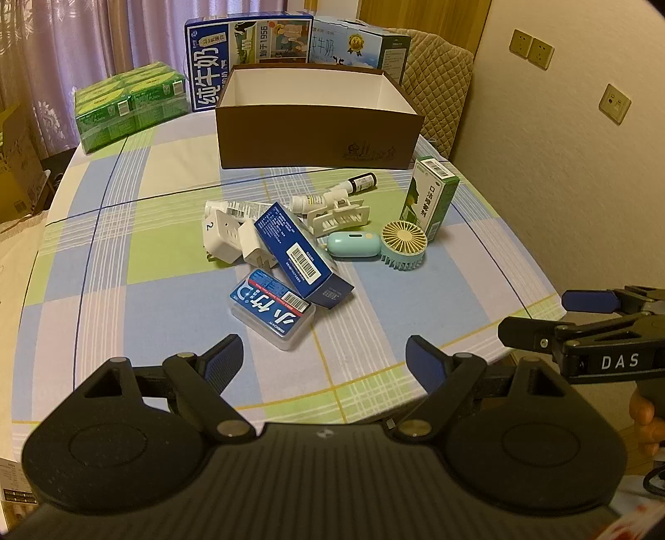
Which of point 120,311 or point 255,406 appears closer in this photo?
point 255,406

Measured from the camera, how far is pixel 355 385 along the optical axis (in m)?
0.301

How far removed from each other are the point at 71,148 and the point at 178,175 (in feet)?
4.943

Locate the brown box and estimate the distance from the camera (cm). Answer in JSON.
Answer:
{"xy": [316, 136], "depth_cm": 47.9}

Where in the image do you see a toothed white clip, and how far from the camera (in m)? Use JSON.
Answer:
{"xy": [339, 216], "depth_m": 0.418}

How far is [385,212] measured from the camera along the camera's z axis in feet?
1.558

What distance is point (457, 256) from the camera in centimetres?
42.9

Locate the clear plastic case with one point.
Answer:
(272, 310)

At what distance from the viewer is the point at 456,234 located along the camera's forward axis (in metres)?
0.459

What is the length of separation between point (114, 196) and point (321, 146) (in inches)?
14.69

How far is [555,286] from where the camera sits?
2.756 ft

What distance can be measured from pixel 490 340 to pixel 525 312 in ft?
0.293

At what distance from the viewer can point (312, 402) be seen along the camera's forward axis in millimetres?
287

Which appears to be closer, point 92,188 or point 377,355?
point 377,355

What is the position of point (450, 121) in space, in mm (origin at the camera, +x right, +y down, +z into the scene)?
(461, -525, 988)

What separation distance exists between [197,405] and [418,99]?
1071 mm

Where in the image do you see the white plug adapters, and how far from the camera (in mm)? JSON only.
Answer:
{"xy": [222, 237], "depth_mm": 347}

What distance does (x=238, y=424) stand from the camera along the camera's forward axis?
61mm

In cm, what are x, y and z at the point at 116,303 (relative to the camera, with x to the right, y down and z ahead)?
(-26.1, 5.0, 32.3)

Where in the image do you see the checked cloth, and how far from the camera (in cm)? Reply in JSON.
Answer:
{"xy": [166, 266], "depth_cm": 36.9}

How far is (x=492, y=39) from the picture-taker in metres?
0.765

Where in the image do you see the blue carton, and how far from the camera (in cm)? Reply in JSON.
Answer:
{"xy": [295, 253], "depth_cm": 32.1}

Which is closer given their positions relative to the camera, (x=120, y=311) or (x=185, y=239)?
(x=120, y=311)
